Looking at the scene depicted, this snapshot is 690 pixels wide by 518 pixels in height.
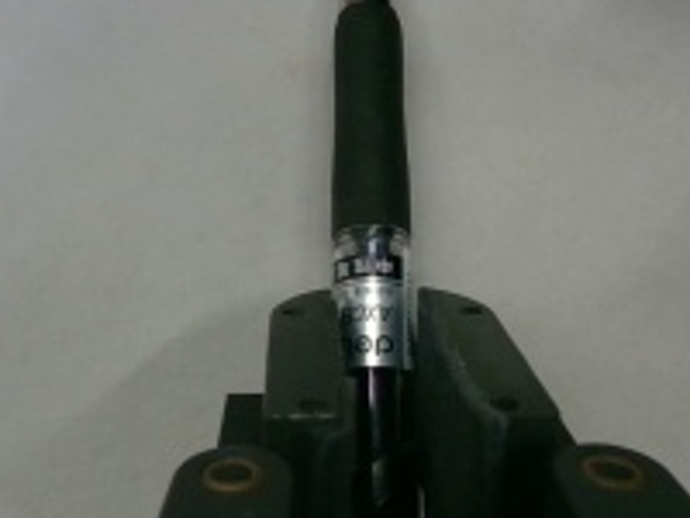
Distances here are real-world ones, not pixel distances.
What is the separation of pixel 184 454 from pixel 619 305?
71 mm

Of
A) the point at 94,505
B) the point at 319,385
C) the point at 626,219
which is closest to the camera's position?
the point at 319,385

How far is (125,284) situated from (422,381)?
0.172ft

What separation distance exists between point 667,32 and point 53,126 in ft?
0.356

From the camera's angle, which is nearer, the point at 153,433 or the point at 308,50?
the point at 153,433

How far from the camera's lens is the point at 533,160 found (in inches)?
5.02

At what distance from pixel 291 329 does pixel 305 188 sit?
1.56 inches

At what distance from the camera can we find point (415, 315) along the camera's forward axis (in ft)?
0.311

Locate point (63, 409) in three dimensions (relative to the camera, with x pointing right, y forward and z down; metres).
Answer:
(-0.042, 0.109, 0.022)

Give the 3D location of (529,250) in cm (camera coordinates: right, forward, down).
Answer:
(2.9, 12.2, -0.1)

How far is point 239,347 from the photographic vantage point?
0.113m

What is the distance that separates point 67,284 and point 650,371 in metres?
0.091

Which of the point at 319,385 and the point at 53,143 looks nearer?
the point at 319,385

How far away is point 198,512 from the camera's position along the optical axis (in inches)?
2.41

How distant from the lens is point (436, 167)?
0.126 metres

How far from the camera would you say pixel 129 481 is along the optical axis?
10.6cm

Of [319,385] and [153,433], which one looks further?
[153,433]

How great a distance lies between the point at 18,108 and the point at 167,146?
26mm

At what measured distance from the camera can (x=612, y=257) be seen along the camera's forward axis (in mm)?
122

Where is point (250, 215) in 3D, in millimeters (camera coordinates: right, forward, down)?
(-15, 121, -7)

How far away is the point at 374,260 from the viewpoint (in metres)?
0.094

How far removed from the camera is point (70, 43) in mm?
131

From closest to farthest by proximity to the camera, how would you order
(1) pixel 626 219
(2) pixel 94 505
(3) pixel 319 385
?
(3) pixel 319 385 < (2) pixel 94 505 < (1) pixel 626 219
